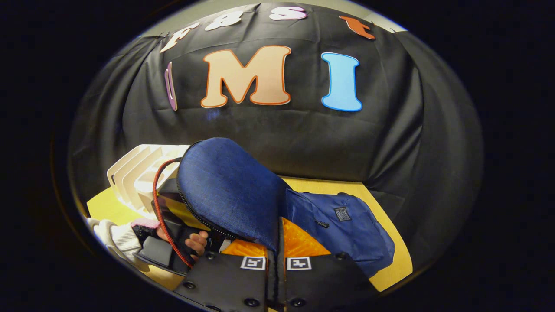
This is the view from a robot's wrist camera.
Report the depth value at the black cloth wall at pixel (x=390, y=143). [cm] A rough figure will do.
49 cm
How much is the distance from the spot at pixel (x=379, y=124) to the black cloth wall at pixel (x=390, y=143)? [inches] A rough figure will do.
5 in
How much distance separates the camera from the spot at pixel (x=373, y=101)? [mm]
440 mm
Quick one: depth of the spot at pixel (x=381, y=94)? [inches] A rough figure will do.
17 in
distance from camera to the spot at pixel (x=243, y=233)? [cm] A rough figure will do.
9 cm
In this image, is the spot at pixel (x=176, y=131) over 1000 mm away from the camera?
No
